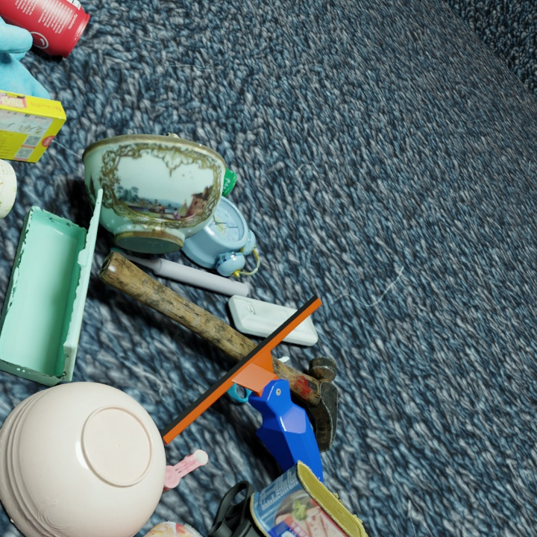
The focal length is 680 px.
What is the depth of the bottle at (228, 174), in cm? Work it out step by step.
Edge pixels: (170, 132), (227, 195)
Actual size across the view ≈ 11.2 cm
Size in the image = sqrt((227 - 170)^2 + (195 - 132)^2) = 85 px
Distance = focal length * actual size / size in the image = 680 * 11.2 / 85 = 89.6 cm
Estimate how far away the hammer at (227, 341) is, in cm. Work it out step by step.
Edge pixels: (111, 251), (336, 425)
Actual size across the view ≈ 30.8 cm
Size in the image = sqrt((336 - 111)^2 + (425 - 251)^2) = 284 px
Distance = focal length * actual size / size in the image = 680 * 30.8 / 284 = 73.7 cm
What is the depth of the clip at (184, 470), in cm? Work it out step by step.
Edge pixels: (163, 489), (208, 455)
Actual size across the view ≈ 5.3 cm
Size in the image = sqrt((208 - 163)^2 + (489 - 455)^2) = 56 px
Distance = focal length * actual size / size in the image = 680 * 5.3 / 56 = 64.4 cm
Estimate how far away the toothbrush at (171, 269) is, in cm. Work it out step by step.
Edge pixels: (112, 250), (249, 290)
Actual size across the view ≈ 16.5 cm
Size in the image = sqrt((249 - 112)^2 + (290 - 250)^2) = 143 px
Distance = focal length * actual size / size in the image = 680 * 16.5 / 143 = 78.5 cm
